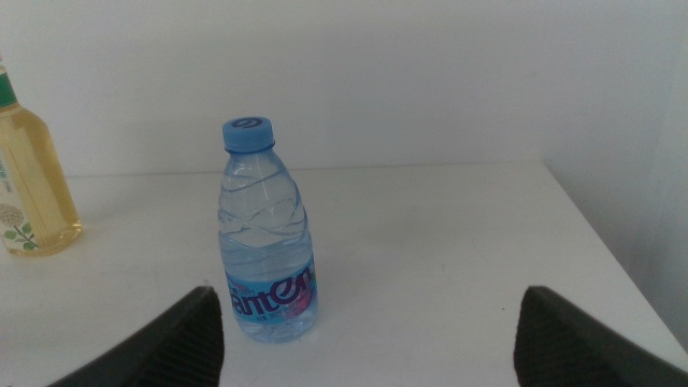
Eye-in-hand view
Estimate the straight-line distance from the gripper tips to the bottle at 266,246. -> 21.5cm
